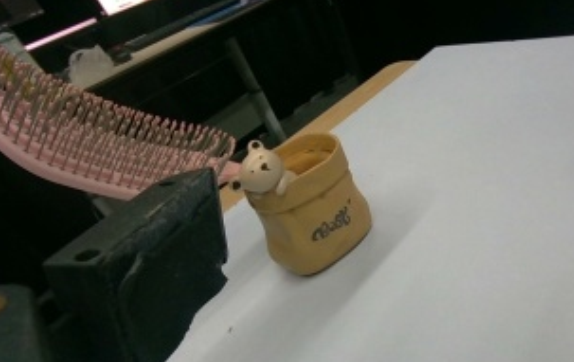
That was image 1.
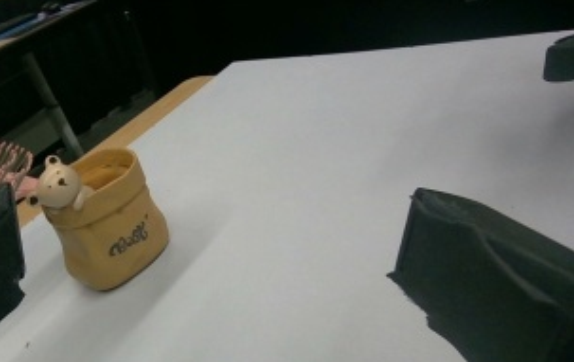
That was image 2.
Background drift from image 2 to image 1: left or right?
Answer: right
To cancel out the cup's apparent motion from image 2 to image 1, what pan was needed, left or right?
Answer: right
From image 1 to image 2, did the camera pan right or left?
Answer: right
